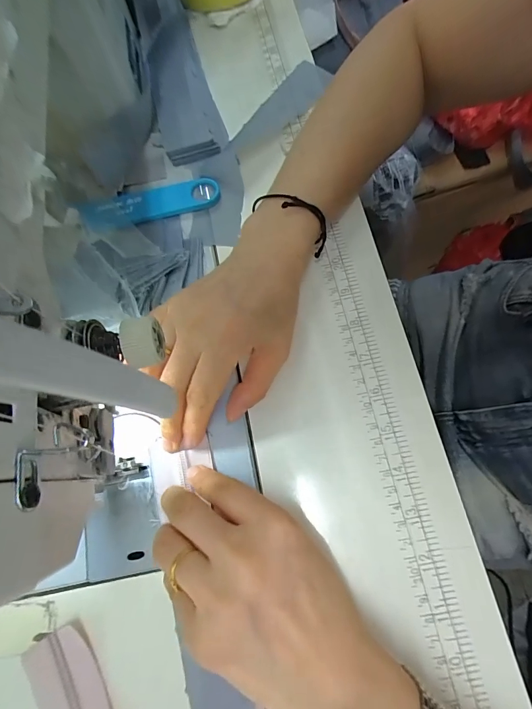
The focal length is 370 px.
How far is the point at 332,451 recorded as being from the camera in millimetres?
246

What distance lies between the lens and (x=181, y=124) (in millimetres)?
321

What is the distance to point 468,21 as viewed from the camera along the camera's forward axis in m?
0.248

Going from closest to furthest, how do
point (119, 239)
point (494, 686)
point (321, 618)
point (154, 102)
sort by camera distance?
point (321, 618) < point (494, 686) < point (119, 239) < point (154, 102)

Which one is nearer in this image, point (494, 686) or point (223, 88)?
point (494, 686)

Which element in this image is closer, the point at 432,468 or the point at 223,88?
the point at 432,468

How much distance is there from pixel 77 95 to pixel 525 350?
0.432 meters

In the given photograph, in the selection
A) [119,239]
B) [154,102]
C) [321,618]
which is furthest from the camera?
[154,102]

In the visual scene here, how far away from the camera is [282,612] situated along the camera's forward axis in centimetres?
16.5

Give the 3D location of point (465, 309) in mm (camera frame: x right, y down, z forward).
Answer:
(248, -55, 458)

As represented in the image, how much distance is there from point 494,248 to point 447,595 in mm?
718

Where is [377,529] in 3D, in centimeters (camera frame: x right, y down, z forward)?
(7.0, 10.9, 23.0)

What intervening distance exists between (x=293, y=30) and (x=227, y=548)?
15.83 inches

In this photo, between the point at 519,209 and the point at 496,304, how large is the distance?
1.207 feet

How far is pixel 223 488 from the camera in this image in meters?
0.210

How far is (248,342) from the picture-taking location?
8.64 inches

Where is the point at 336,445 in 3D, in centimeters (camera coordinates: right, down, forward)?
(4.7, 6.1, 24.7)

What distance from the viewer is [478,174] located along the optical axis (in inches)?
20.42

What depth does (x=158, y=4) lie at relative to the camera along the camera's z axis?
1.101 ft

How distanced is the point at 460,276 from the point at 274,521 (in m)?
0.452

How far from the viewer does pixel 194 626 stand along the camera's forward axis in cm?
16.7

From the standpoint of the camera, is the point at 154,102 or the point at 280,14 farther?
the point at 280,14

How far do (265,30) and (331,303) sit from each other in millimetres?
289
